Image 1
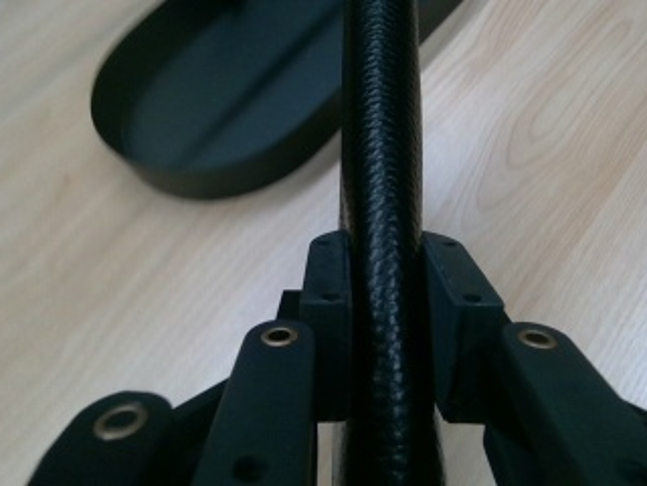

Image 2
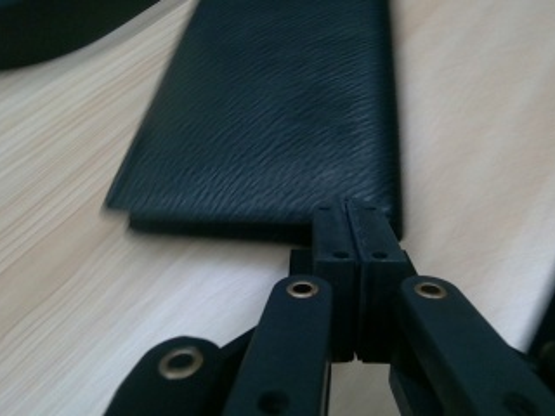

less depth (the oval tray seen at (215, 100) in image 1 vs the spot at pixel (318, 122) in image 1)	The spot at pixel (318, 122) in image 1.
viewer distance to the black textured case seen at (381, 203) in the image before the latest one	10.1 centimeters.
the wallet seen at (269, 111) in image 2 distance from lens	13.8 centimeters.
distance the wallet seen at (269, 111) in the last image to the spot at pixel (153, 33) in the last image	10.6 centimeters.
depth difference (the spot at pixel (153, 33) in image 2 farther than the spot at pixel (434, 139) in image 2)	6.3 centimeters.
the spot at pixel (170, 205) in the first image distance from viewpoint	25.4 centimeters.
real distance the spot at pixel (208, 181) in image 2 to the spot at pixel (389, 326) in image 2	6.9 centimeters.
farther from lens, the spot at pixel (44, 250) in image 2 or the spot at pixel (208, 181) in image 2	The spot at pixel (44, 250) in image 2.
